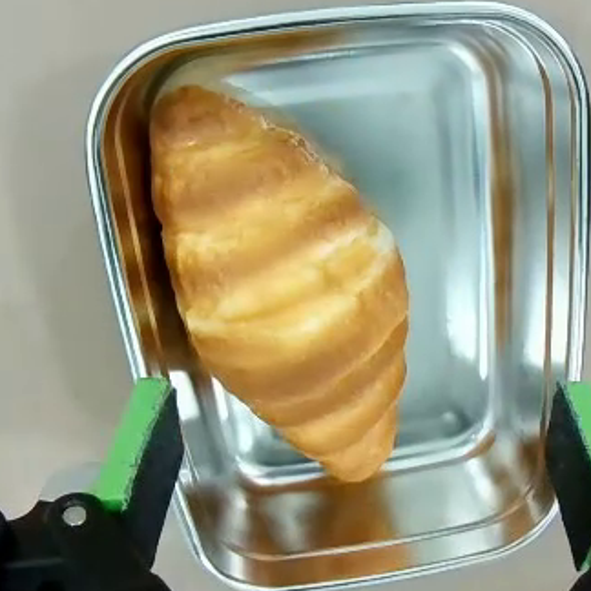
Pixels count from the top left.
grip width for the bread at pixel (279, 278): 0.066 metres
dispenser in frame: False
